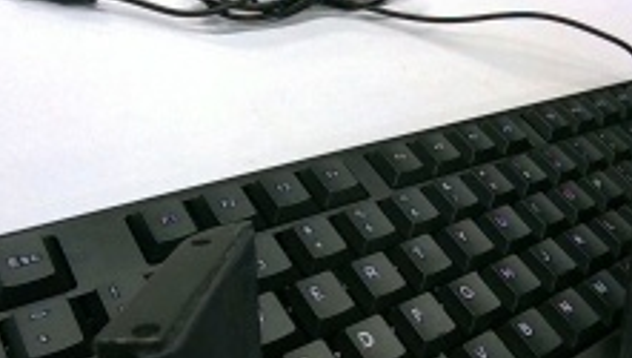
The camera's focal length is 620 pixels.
Operator: I'm trying to figure out how much farther back the spot at pixel 167,90 is than the letter keys at 424,319. Any idea?
Robot: Along the viewing axis, the spot at pixel 167,90 lies beyond the letter keys at 424,319 by 93 mm.
Operator: Estimate the real-world distance between the spot at pixel 476,210 and the letter keys at 424,319.
Robot: Going straight from the spot at pixel 476,210 to the letter keys at 424,319 covers 56 mm.
Operator: Depth-wise, the spot at pixel 427,176 or the spot at pixel 613,87: which comes first?
Robot: Looking at the spot at pixel 427,176 and the spot at pixel 613,87, what sits nearer the lens is the spot at pixel 427,176.
Operator: Camera distance of the spot at pixel 476,210?
Robot: The spot at pixel 476,210 lies at roughly 212 mm from the camera.
Operator: Judge whether the spot at pixel 27,153 lies more than 100 mm away from the camera. Write 1 for yes and 0 for no.
Robot: 1
Operator: Give me the range from the camera to the spot at pixel 295,113.
Robot: The estimated depth of the spot at pixel 295,113 from the camera is 267 mm.
